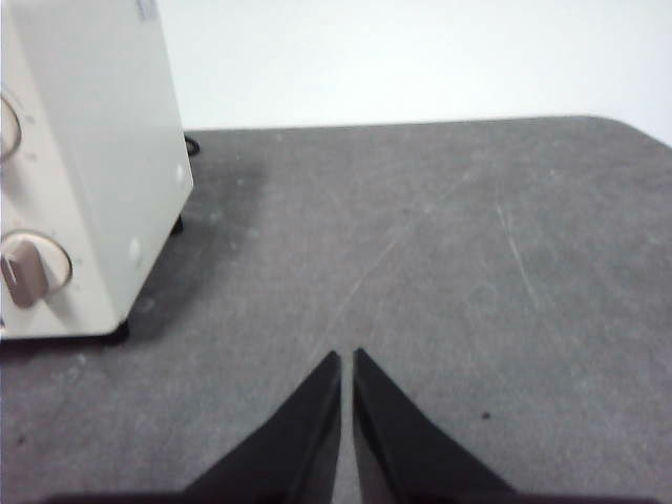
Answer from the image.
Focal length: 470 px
The nearer to the camera, of the point at <126, 275> and the point at <278, 126>, is the point at <126, 275>.
Between the point at <38, 442> and the point at <435, 172>, the distance is four hundred forty-four millimetres.
The camera sees the point at <305, 453> at a depth of seventy-five millimetres.
When the point at <38, 442> and the point at <435, 172> are compared by distance to the camera, the closer is the point at <38, 442>.
